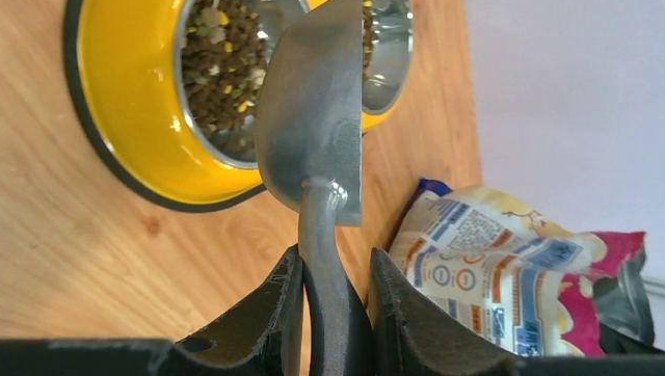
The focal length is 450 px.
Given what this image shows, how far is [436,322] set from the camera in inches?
3.41

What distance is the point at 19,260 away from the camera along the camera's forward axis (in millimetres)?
251

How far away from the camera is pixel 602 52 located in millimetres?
665

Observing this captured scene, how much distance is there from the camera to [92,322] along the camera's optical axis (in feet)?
0.96

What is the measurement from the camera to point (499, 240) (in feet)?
1.82

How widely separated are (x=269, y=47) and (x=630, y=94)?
61.1 cm

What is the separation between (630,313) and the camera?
49.3cm

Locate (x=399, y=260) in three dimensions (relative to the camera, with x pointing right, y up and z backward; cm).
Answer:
(8.8, -9.5, -58.4)

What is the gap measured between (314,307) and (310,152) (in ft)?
0.19

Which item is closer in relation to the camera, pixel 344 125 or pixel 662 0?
pixel 344 125

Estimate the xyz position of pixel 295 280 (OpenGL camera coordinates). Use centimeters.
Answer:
(-0.9, -2.4, -11.3)

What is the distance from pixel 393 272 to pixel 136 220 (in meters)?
0.24

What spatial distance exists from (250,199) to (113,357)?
36.8cm

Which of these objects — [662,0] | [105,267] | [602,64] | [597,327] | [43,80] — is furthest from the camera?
[602,64]

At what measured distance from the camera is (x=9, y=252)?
24.6cm

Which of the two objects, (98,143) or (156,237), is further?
(156,237)

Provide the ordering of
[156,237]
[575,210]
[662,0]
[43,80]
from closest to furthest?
[43,80] → [156,237] → [662,0] → [575,210]

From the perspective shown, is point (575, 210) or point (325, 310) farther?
point (575, 210)

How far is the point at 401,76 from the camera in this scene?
1.633 ft

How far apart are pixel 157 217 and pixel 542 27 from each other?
2.073 feet

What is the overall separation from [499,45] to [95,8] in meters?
0.65

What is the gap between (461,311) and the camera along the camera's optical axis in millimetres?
495

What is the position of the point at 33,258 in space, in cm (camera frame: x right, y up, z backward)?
(-17.1, -4.0, -25.8)
